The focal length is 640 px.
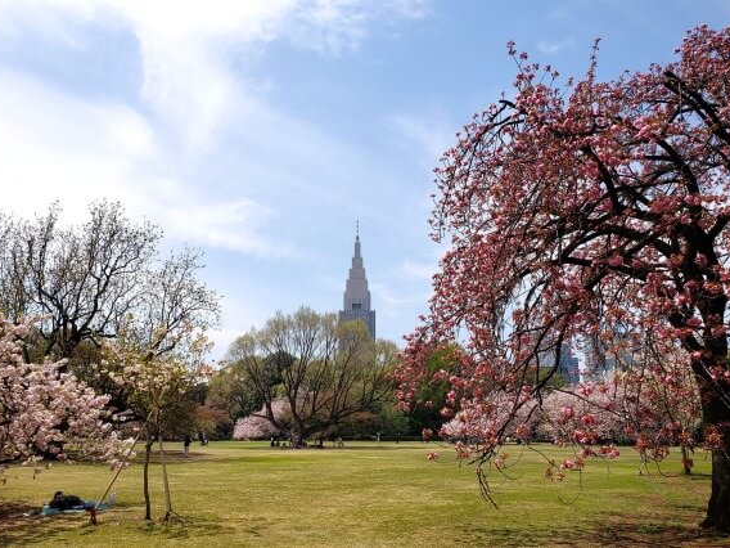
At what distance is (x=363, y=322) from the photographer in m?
73.8

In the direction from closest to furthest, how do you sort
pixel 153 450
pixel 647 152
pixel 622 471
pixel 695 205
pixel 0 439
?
pixel 695 205 < pixel 647 152 < pixel 0 439 < pixel 622 471 < pixel 153 450

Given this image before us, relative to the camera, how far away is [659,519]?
15.9 m

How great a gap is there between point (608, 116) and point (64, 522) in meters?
15.1

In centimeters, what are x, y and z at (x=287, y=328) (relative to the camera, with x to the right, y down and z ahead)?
(-860, 604, 7109)

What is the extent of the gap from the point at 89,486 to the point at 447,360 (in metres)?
17.3

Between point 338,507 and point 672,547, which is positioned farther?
point 338,507

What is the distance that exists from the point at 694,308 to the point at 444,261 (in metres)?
4.77

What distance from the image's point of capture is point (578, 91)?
501 inches

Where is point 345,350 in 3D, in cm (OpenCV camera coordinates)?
(-223, 853, 7184)

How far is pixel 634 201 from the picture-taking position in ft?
41.2

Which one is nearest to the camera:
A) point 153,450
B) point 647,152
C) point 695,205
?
point 695,205

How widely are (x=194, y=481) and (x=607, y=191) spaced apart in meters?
20.2

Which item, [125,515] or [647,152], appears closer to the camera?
[647,152]

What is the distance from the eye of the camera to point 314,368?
73.1m

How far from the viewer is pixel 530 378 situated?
11.5 metres

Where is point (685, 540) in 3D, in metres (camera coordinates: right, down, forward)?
(6.30, 5.24, 12.80)

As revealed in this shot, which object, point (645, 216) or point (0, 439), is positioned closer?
point (645, 216)

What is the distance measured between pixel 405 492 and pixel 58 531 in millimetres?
11472

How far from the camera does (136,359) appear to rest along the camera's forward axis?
1631 cm

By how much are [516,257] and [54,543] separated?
10635 mm

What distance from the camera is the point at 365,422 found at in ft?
241

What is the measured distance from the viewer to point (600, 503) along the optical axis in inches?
751
